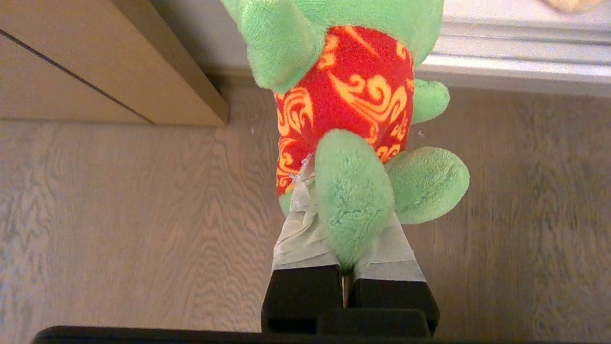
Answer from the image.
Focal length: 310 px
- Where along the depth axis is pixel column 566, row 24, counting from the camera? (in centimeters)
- ~57.9 cm
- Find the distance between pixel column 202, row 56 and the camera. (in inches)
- ~21.9 in
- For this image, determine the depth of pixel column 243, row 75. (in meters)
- ~0.614 m
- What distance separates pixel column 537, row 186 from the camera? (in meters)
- ~0.610 m
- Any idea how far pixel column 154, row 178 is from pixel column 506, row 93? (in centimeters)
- ~74.2 cm
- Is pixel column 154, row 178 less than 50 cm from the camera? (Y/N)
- N
